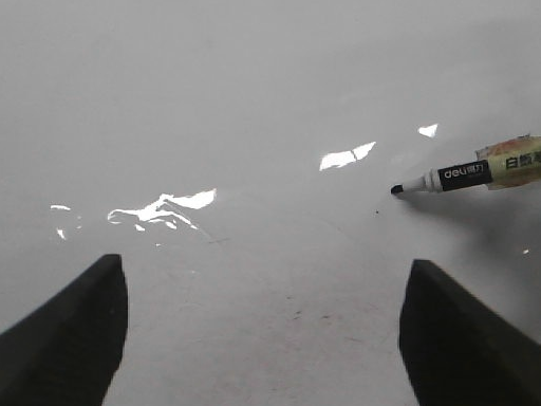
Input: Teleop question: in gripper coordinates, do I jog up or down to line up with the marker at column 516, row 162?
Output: down
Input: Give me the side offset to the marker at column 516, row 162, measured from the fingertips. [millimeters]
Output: 134 millimeters to the right
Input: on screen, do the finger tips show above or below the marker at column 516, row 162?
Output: below
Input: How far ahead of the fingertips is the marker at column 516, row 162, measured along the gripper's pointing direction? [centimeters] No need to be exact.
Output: 16 centimeters
